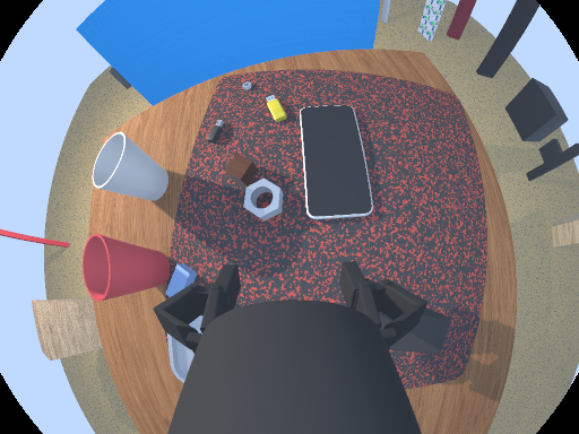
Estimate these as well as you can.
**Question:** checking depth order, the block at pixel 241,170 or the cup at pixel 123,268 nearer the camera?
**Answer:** cup

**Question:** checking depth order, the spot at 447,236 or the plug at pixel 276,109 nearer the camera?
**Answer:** spot at 447,236

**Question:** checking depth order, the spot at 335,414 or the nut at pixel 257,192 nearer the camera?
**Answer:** spot at 335,414

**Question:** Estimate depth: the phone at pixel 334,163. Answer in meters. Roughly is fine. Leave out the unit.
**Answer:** 0.23

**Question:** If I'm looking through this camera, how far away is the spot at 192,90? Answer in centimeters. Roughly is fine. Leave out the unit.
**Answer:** 30

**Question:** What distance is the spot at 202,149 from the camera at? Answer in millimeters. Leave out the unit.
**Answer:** 266

